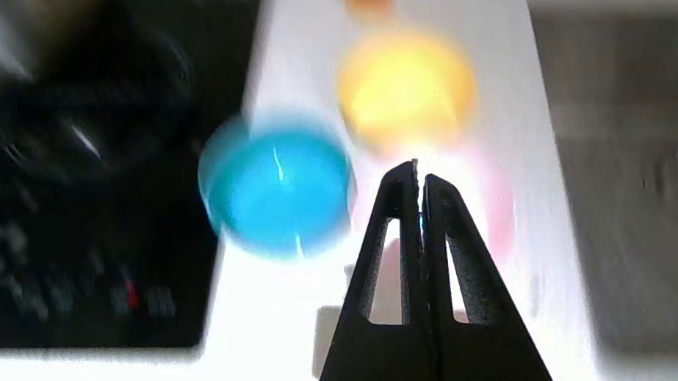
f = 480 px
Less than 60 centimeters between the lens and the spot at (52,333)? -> yes
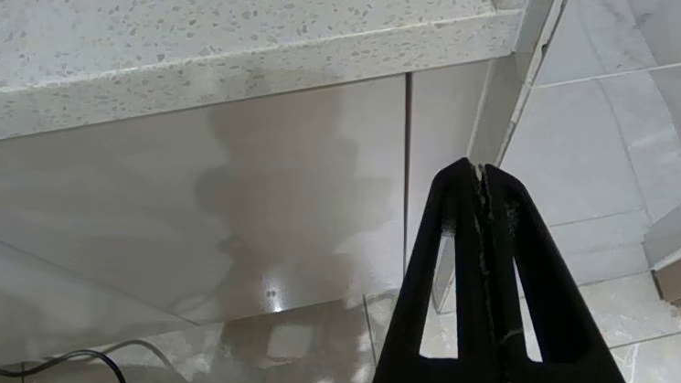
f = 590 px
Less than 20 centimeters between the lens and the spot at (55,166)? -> no
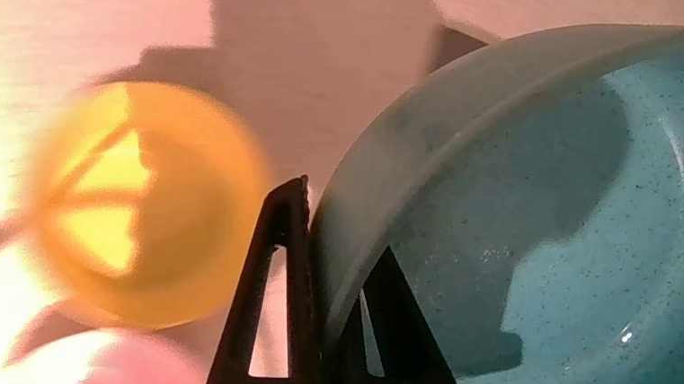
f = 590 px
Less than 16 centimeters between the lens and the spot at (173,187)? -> no
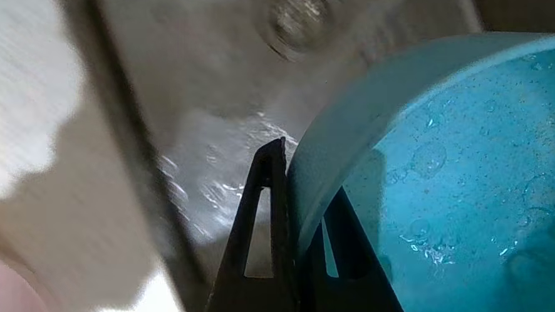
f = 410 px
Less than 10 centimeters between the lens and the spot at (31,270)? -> no
